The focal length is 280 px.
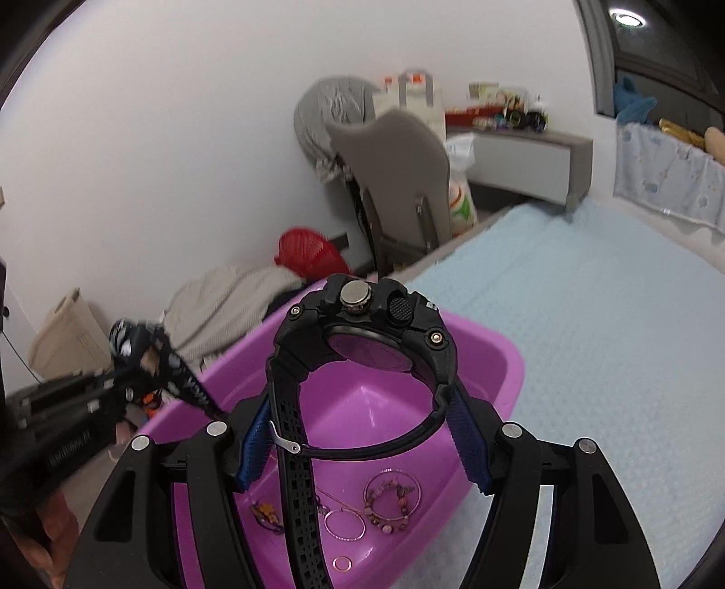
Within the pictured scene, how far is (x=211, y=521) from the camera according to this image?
0.038m

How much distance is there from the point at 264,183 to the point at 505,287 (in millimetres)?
1018

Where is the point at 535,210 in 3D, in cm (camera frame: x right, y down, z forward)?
(56.6, -32.8, 75.1)

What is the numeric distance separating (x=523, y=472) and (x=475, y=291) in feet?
1.720

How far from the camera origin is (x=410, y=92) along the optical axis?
69.7 centimetres

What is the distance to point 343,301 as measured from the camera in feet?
0.293

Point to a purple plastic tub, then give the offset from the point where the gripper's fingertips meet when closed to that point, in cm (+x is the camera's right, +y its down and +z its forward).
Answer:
(503, 363), offset (11.4, 0.8, 7.7)

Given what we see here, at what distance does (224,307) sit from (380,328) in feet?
2.949

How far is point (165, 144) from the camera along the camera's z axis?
713 millimetres

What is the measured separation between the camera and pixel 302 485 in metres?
0.072

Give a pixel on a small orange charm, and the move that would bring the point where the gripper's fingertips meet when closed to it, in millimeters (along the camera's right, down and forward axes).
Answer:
(268, 514), offset (-129, 237, 151)

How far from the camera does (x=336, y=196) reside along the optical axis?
50.97 inches

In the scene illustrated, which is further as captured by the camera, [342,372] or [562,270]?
[562,270]

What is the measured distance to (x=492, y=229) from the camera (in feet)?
2.291

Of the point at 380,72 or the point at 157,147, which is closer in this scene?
the point at 157,147

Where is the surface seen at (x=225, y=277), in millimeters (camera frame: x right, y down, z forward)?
(-500, -115, 915)

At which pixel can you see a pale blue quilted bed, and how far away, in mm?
(589, 317), 410 mm

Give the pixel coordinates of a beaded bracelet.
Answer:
(392, 499)

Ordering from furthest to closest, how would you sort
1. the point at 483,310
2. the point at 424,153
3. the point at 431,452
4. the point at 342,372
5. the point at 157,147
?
1. the point at 157,147
2. the point at 424,153
3. the point at 483,310
4. the point at 342,372
5. the point at 431,452

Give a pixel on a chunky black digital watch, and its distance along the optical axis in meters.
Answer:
[363, 335], 0.092 meters

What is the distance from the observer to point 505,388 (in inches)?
7.19

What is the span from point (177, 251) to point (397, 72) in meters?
1.421
